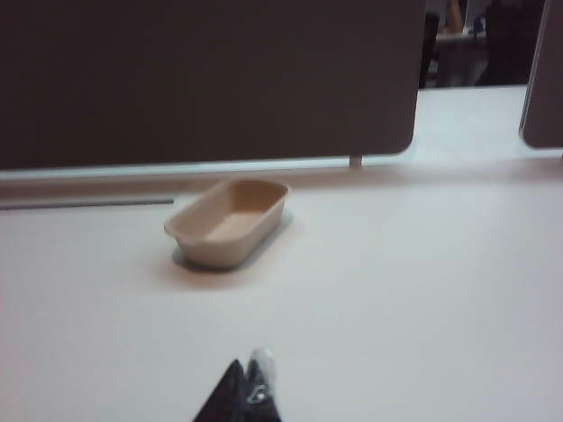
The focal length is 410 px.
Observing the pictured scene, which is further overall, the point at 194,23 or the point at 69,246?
the point at 194,23

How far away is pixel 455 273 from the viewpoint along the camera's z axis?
0.468 metres

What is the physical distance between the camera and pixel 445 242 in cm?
53.0

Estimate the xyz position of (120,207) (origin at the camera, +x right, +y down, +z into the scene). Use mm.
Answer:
(-261, -6, 669)

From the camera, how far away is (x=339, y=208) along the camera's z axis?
2.073 feet

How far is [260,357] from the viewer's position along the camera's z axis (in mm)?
368

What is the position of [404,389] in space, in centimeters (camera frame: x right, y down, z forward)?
(9.9, 14.4, 33.2)

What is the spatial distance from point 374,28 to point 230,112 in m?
0.275

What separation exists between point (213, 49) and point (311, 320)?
474mm

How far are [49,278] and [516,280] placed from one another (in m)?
0.538

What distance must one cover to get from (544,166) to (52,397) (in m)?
0.829

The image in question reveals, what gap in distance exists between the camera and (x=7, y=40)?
66.0cm

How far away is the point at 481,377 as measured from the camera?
338mm

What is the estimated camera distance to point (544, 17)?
2.161 ft

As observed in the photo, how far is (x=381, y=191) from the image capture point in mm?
686

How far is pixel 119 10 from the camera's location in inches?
25.10

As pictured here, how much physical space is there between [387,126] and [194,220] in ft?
1.307

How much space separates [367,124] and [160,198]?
1.262 feet

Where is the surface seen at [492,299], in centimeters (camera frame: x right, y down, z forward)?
(21.9, 9.2, 42.5)

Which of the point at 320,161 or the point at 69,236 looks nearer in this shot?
the point at 69,236

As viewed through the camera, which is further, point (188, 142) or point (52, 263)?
point (188, 142)

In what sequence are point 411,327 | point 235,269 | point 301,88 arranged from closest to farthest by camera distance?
point 411,327 < point 235,269 < point 301,88

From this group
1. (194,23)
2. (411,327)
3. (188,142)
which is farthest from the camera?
(188,142)
